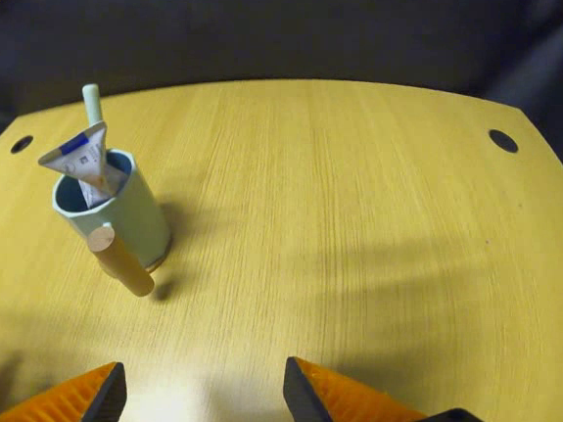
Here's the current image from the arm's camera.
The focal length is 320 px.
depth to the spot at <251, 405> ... 194 mm.
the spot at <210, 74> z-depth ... 476 mm.
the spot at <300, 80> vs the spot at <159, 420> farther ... The spot at <300, 80>.
